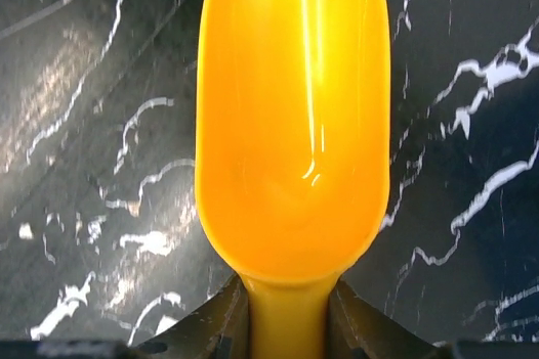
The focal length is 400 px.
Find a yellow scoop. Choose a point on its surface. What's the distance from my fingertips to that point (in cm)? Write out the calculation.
Where the fingertips would meet: pixel (288, 274), depth ≈ 14.9 cm
Yellow scoop: pixel (292, 125), depth ≈ 12.4 cm
Forward = object depth − fingertip depth = 12.4 − 14.9 = -2.5 cm
Right of the fingertips ≈ 0.2 cm
Down from the fingertips ≈ -4.9 cm
Distance = √(forward² + right² + down²) = √((-2.5)² + 0.2² + (-4.9)²) = 5.5 cm
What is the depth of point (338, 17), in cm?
12.5
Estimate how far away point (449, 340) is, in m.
0.221
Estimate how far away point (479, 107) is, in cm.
18.7
